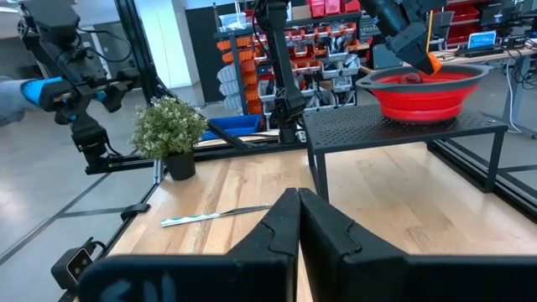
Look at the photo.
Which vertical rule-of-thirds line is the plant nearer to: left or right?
left
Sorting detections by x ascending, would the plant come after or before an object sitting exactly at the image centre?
before
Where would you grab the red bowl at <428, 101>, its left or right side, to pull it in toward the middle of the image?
left
